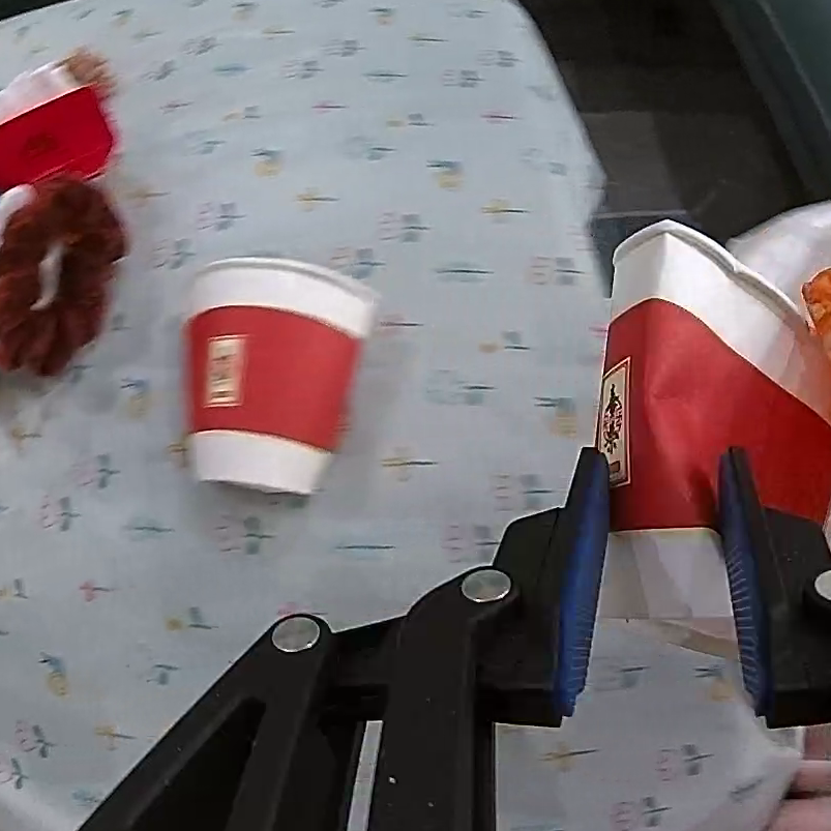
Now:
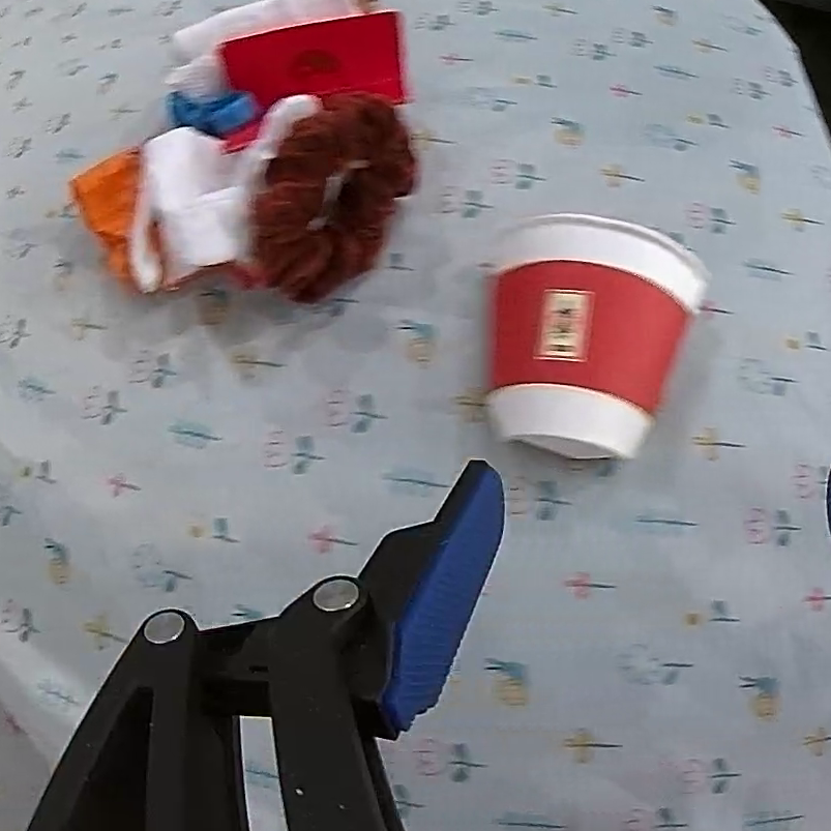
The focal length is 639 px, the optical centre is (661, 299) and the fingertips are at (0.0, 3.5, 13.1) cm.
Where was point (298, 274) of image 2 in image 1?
[31, 354]
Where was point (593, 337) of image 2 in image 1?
[248, 380]
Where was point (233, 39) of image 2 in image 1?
out of view
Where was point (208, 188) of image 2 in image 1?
out of view
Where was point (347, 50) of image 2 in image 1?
[61, 128]
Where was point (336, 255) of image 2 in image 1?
[61, 329]
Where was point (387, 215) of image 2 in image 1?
[107, 280]
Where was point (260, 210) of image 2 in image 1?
out of view
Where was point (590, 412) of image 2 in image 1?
[254, 453]
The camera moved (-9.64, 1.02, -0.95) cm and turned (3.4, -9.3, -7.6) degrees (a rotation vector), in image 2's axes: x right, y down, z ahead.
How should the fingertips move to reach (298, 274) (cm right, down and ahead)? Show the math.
Same point in image 1: (31, 354)
Lens distortion: too large to triangulate
Depth ≈ 21.4 cm
Right of the camera ≈ -13.7 cm
Down from the camera ≈ -0.9 cm
Offset = (right, down, depth) - fingertips = (-13.7, -0.9, 21.4) - (0.0, 3.5, 13.1) = (-13.7, -4.4, 8.3) cm
If I closed now, would that point be between the fingertips? no
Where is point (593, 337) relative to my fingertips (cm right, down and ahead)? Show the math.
Same point in image 1: (248, 380)
Lens distortion: too large to triangulate
Depth ≈ 22.6 cm
Right of the camera = (x - centre x) × depth / focal length = (593 - 661) × 22.6 / 639 = -2.4 cm
Down from the camera = (y - centre y) × depth / focal length = (337 - 299) × 22.6 / 639 = 1.3 cm
Offset = (right, down, depth) - fingertips = (-2.4, 1.3, 22.6) - (0.0, 3.5, 13.1) = (-2.4, -2.2, 9.5) cm
If I closed now, would that point be between the fingertips? no
